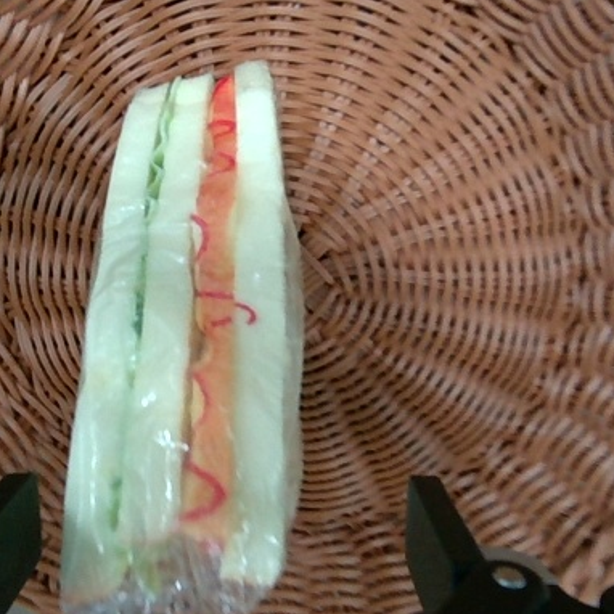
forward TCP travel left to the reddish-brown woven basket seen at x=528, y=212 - 7 centimeters
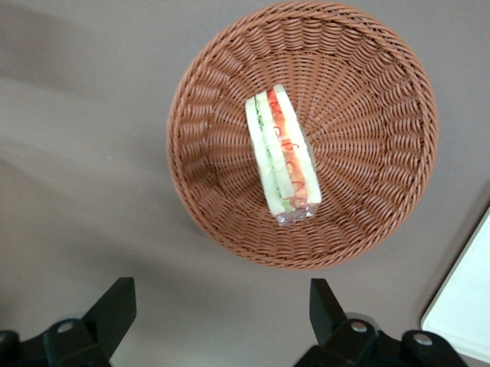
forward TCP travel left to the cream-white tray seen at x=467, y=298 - 23 centimeters
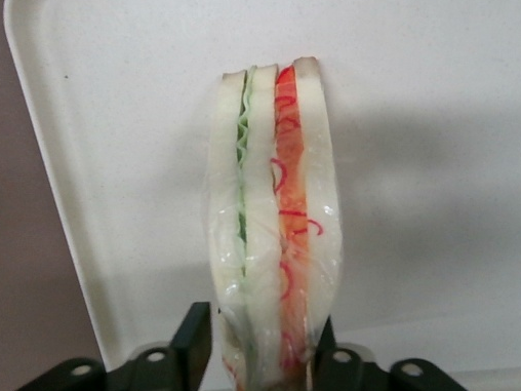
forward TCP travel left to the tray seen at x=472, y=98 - 5 centimeters
